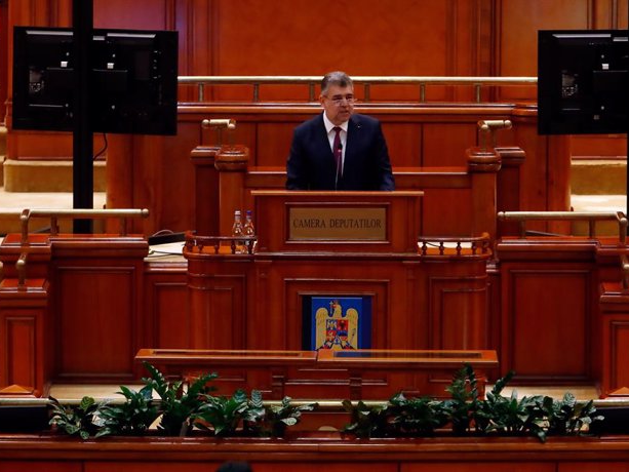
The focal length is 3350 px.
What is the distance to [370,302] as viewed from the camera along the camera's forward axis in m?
13.8

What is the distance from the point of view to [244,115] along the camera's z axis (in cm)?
1792

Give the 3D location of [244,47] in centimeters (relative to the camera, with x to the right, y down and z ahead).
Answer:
(-46, -123, 2186)

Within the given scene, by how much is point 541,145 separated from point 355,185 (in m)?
3.45

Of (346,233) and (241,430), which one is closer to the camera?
(241,430)

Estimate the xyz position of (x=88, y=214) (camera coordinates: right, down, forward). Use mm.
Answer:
(-976, -91, 14494)

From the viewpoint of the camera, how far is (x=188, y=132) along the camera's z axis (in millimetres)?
18205

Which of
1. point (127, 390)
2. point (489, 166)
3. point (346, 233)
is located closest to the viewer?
point (127, 390)

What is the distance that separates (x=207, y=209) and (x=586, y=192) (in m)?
3.72

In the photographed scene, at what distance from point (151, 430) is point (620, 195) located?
30.3 ft

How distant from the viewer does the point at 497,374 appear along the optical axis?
580 inches

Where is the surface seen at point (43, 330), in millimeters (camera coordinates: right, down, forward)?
(-1145, 401, 14167)

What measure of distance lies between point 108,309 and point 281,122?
3.38m

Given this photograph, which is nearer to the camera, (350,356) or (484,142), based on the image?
(350,356)

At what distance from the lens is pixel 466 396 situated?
37.2ft

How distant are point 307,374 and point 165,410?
8.92 ft

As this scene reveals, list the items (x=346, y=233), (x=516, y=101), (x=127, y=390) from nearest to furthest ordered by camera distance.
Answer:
1. (x=127, y=390)
2. (x=346, y=233)
3. (x=516, y=101)

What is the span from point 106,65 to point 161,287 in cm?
120

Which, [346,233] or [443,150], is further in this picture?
[443,150]

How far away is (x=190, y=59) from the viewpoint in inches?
858

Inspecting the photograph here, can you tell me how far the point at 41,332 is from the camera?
14.2 meters

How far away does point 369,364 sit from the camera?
12.1 m

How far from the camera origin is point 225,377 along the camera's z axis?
46.2 ft
